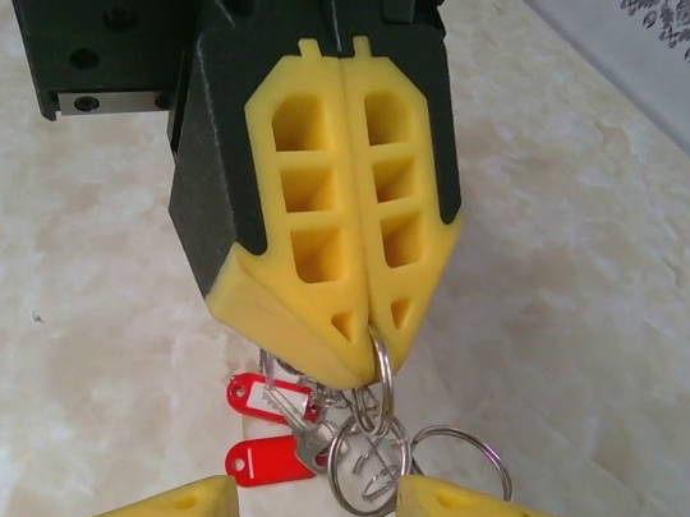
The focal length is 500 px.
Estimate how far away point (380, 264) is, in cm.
9.8
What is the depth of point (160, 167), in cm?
34.7
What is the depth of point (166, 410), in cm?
25.3
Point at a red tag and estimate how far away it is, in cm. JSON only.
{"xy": [261, 460], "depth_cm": 23.9}
